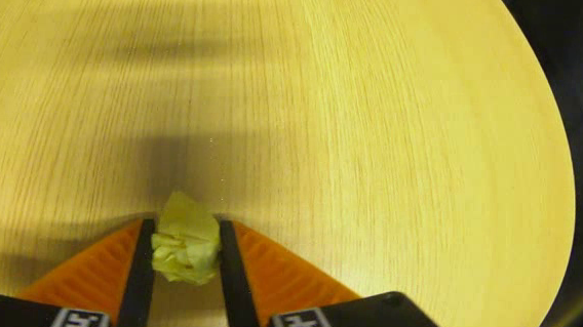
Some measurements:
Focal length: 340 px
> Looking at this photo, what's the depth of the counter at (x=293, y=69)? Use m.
It's 0.193 metres away.
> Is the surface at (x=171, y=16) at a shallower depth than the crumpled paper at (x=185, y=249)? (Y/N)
N
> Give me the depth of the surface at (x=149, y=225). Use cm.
Close to 13.6 centimetres.
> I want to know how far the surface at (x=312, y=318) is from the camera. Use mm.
Looks like 82 millimetres.
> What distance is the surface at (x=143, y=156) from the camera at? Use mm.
Close to 152 millimetres.
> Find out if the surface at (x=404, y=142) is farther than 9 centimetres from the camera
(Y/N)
Y
